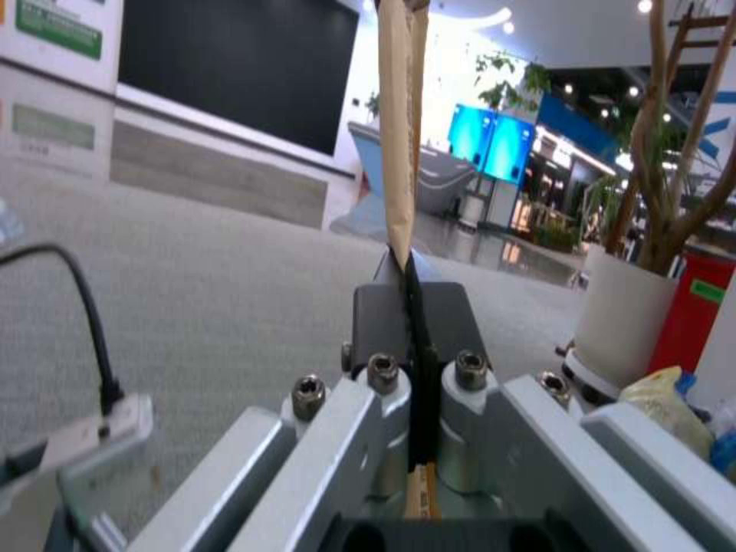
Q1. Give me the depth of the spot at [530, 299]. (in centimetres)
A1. 318.7 cm

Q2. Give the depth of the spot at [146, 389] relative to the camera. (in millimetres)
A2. 834 mm

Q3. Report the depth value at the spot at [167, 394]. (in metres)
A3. 0.838 m

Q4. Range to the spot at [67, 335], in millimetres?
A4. 897 mm

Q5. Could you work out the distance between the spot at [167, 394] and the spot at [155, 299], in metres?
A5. 0.434 m

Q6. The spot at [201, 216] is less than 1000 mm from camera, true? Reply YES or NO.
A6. NO

